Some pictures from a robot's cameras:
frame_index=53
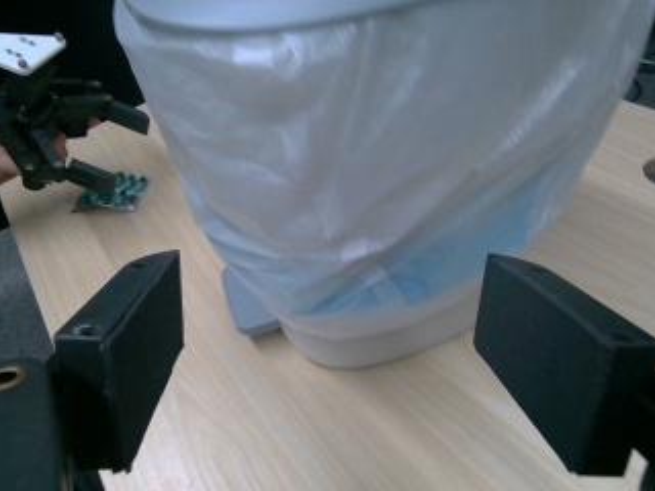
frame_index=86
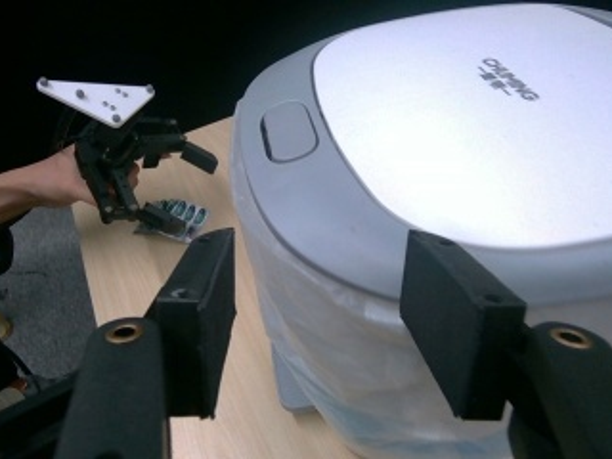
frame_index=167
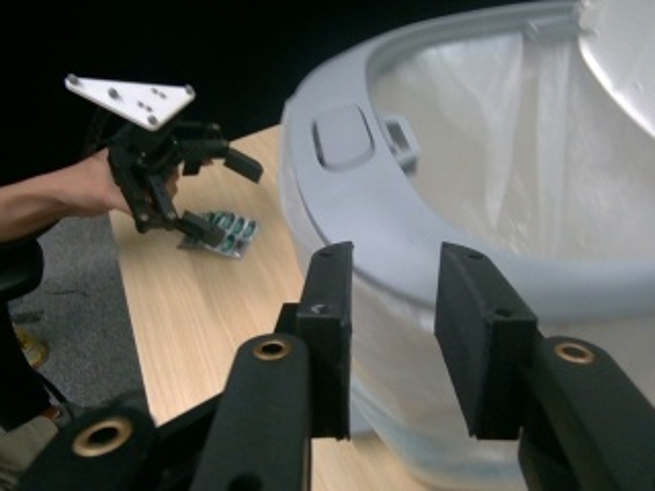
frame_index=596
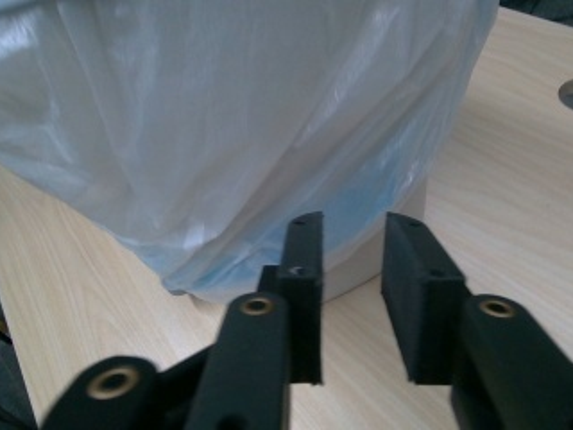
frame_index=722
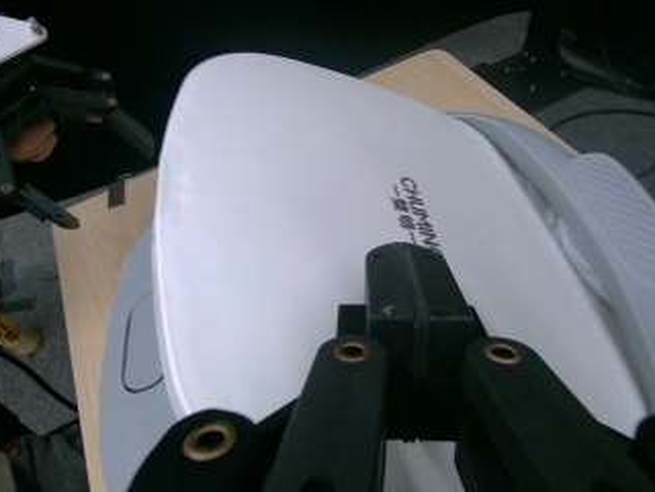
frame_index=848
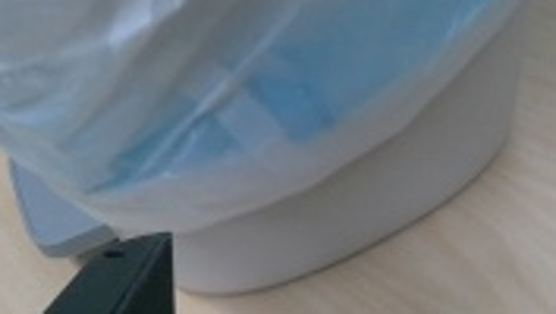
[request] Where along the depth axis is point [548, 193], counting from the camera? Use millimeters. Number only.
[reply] 274
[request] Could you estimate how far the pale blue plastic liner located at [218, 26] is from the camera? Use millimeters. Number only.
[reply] 154
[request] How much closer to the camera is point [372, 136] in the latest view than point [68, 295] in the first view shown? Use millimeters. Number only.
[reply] 196
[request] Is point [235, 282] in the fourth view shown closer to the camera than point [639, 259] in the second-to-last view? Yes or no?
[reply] No
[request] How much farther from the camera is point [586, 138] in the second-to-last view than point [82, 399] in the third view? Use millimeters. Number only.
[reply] 316
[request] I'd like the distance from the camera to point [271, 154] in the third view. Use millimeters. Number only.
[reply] 602
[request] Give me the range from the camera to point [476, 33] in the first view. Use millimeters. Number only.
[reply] 145
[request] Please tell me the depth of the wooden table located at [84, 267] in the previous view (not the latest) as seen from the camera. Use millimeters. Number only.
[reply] 536
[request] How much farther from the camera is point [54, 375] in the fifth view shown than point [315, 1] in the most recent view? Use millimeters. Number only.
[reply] 1076
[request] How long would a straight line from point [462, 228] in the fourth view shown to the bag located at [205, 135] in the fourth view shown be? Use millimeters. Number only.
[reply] 238
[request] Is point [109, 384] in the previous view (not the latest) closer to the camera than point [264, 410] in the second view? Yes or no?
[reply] Yes
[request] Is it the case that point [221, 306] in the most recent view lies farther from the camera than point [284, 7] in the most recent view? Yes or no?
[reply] Yes
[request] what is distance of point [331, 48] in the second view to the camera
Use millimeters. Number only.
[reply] 218
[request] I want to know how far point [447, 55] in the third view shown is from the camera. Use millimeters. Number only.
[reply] 241
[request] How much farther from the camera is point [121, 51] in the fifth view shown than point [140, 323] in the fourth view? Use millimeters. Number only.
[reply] 364
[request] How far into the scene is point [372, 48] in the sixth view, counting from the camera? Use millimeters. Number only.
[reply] 173
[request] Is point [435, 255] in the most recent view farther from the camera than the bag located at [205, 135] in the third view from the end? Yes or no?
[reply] Yes
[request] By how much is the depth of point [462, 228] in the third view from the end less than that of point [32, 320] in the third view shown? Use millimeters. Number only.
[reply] 1044
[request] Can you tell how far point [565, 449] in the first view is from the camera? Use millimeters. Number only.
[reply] 78
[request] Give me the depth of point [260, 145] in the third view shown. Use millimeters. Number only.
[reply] 617
